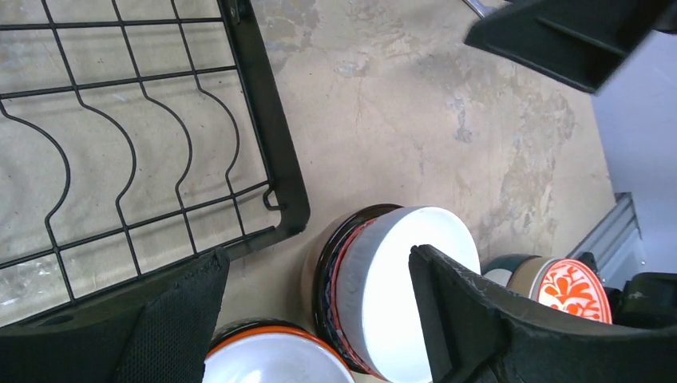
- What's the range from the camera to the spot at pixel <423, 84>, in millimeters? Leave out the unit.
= 389
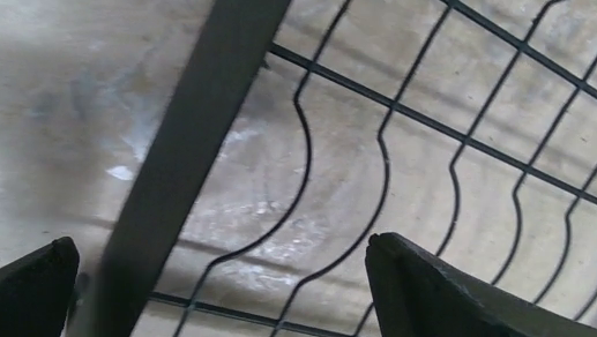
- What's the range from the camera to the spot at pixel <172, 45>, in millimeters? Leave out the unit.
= 156
